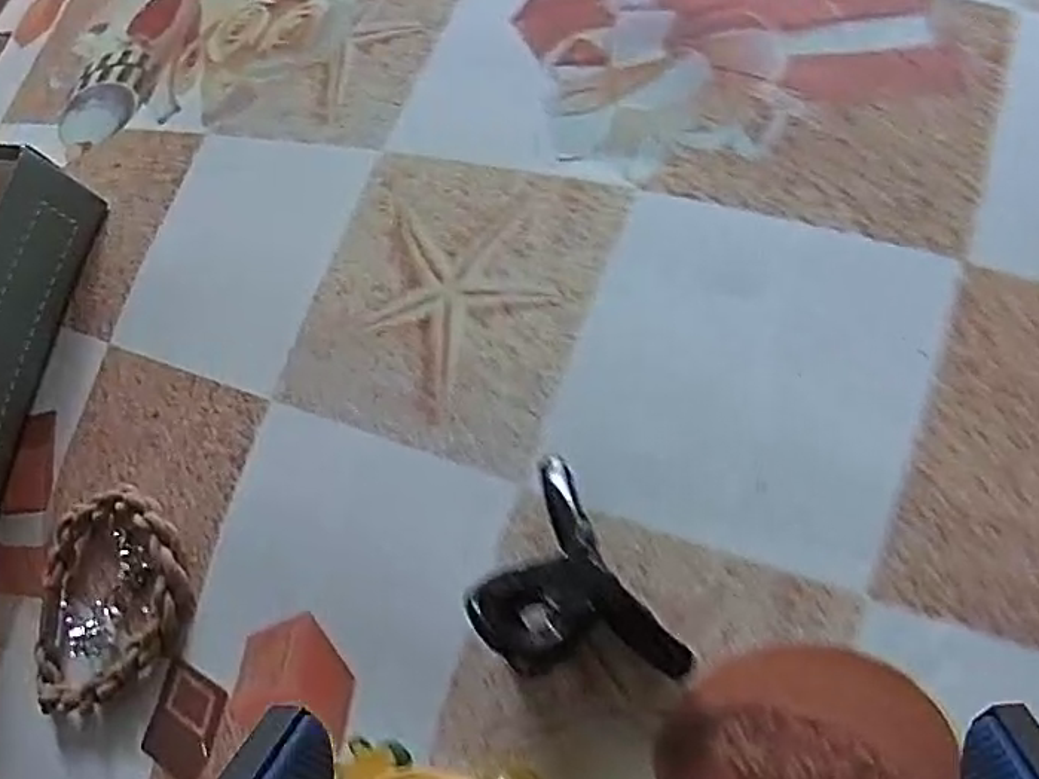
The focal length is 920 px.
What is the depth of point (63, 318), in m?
0.223
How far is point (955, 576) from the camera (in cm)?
14.7
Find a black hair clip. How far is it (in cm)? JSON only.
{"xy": [531, 613], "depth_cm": 15.2}
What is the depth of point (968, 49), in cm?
16.7
